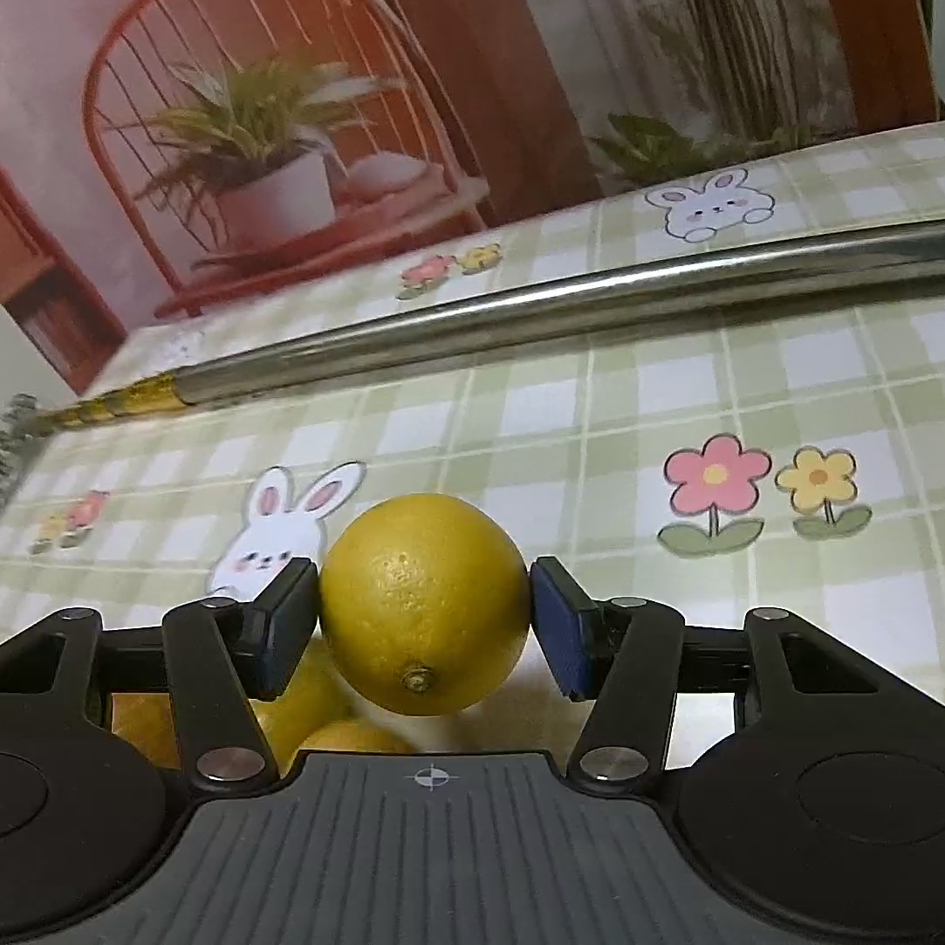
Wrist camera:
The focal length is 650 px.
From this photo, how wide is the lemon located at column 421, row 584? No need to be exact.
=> ~4 cm.
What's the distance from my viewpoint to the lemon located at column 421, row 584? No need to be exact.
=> ~12 cm.
